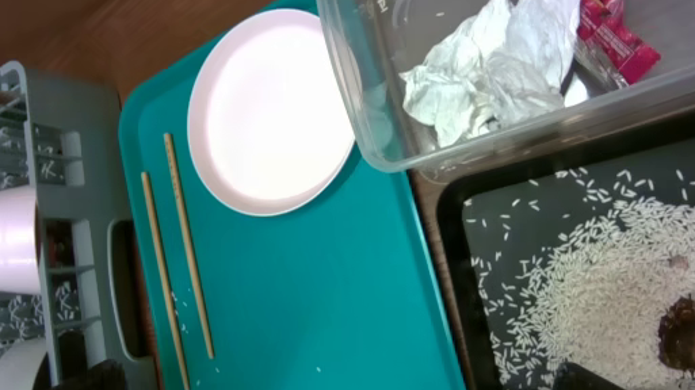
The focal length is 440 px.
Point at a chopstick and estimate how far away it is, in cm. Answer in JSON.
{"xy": [168, 137], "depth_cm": 46.9}
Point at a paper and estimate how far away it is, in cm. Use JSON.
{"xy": [484, 84], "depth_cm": 29.4}
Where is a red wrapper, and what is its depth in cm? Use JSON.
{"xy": [604, 31], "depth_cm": 26.0}
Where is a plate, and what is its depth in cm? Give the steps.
Pixel: (270, 132)
Edges: (236, 26), (291, 209)
Size in pixels = sqrt((291 - 236)**2 + (209 - 26)**2) = 191 px
True size ~ 18.3 cm
Depth = focal length * true size / size in pixels = 440 * 18.3 / 191 = 42.2 cm
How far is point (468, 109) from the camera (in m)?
0.31
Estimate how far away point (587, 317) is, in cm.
29.1
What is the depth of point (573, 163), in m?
0.30
